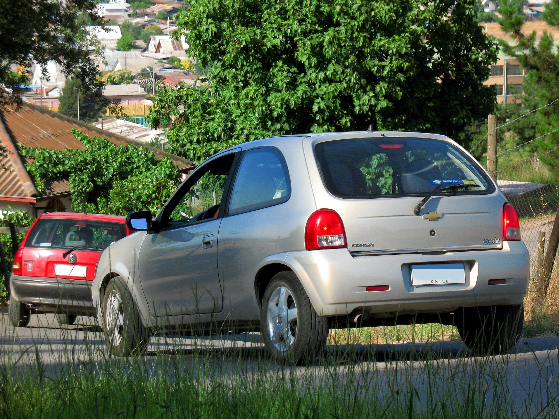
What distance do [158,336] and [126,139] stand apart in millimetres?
26538

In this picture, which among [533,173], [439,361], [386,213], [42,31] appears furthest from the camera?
[533,173]

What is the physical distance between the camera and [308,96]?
22.9 meters

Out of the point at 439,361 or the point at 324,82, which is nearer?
the point at 439,361

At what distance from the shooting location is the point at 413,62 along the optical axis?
23.6 meters

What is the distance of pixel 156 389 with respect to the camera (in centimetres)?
343

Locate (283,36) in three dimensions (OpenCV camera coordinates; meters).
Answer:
(0.13, -5.74, 23.42)

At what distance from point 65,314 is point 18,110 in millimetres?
6849

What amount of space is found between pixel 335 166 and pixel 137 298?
2532 millimetres

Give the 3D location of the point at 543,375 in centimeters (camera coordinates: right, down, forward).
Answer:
(156, 98, 415)

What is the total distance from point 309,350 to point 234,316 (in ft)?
2.90

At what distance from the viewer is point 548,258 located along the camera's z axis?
8.16 metres

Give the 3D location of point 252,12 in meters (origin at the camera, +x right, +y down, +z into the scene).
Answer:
(-0.95, -6.87, 24.61)

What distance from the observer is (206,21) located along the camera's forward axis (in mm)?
24172

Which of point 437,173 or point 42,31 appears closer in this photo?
point 437,173

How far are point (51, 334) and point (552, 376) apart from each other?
3.42 meters

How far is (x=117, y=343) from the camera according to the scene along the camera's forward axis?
21.1ft

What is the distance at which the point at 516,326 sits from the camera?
5137mm

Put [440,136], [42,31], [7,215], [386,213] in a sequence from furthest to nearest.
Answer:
[7,215]
[42,31]
[440,136]
[386,213]

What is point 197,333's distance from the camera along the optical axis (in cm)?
420

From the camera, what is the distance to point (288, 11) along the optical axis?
23656 millimetres

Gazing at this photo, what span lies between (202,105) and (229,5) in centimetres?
385

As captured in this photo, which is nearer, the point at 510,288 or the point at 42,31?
the point at 510,288
